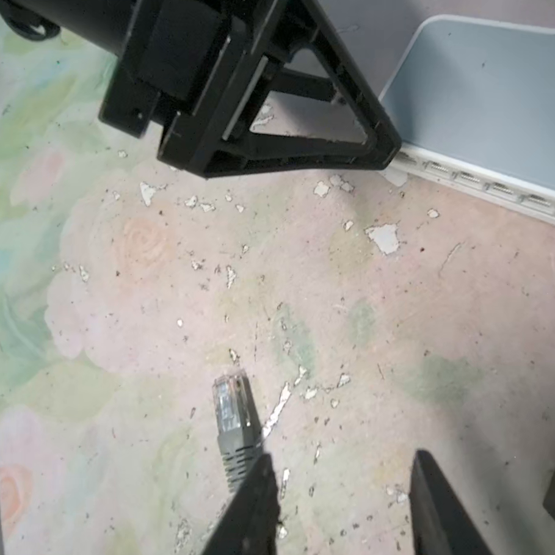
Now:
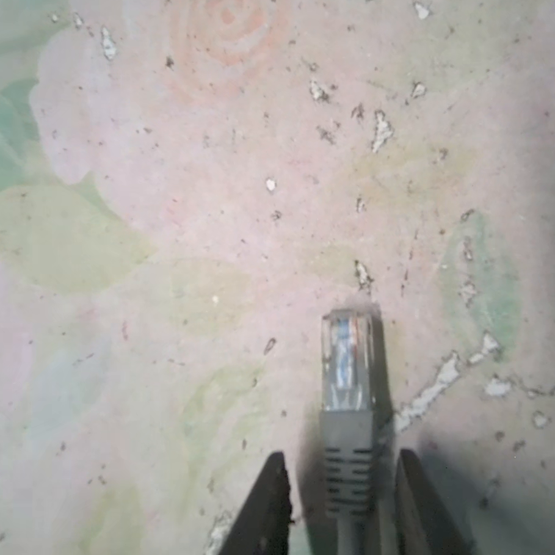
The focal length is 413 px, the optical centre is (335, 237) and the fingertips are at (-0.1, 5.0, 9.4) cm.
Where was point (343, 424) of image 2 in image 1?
[229, 439]
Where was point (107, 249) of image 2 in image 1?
[97, 388]
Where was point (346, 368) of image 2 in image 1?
[226, 407]
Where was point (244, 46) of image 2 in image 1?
[155, 252]
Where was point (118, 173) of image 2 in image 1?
[98, 343]
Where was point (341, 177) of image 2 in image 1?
[215, 306]
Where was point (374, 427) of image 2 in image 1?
[248, 436]
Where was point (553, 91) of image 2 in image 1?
[308, 229]
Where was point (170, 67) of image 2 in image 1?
[118, 276]
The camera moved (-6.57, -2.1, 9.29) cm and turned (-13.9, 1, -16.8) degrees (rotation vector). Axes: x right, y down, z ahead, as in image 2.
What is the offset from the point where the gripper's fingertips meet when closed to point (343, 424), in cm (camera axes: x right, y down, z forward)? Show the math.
Same point in image 1: (229, 439)
Lens distortion: small
Corrected for the turn = (229, 439) rotated by (13.9, -1, 16.8) degrees = (193, 292)
Shift in x = 193 - 343 = -150 px
Pixels from centre = 193 - 335 = -142 px
Depth = (focal length * move right - pixels from centre * move ahead) / shift = (413 * (-6.57) - (-142) * 9.29) / (-150) = (-2713.41 - (-1319.18)) / (-150) = -1394.23 / (-150) = 9.3 cm
Right of the camera ≈ 0.2 cm
Down from the camera ≈ 3.9 cm
From the fingertips = (right, down, depth) - fingertips = (0.2, 3.9, 9.3) - (-0.1, 5.0, 9.4) = (0.3, -1.1, -0.1) cm
Between the fingers? maybe
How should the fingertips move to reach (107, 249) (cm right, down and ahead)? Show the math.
Same point in image 1: (97, 388)
Lens distortion: small, but non-square pixels can throw off triangulation
Depth by eye ≈ 12.2 cm
Right of the camera = (x - centre x) * depth / focal length = (107 - 335) * 12.2 / 413 = -6.7 cm
Down from the camera = (y - centre y) * depth / focal length = (249 - 237) * 12.2 / 413 = 0.4 cm
From the fingertips = (right, down, depth) - fingertips = (-6.7, 0.4, 12.2) - (-0.1, 5.0, 9.4) = (-6.6, -4.6, 2.8) cm
Between the fingers? no
